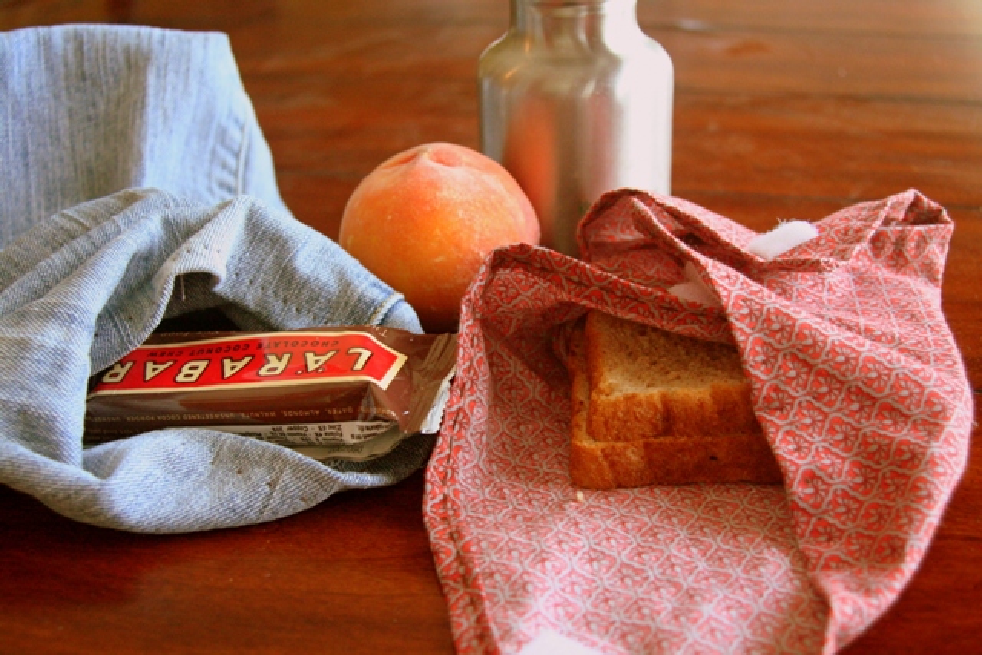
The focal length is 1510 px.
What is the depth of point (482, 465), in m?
0.498
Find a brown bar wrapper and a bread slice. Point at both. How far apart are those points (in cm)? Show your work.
Brown bar wrapper: at (281, 388), depth ~ 49.8 cm
Bread slice: at (657, 399), depth ~ 49.5 cm
Gap across the image ~ 12.4 cm
Depth gap = 49.8 - 49.5 = 0.3 cm
Distance = sqrt(gap across the image**2 + depth gap**2) = sqrt(12.4**2 + 0.3**2) = 12.4 cm
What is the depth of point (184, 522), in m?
0.470
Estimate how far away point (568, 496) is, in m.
0.488
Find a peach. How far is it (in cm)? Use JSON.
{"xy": [434, 224], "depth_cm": 58.2}
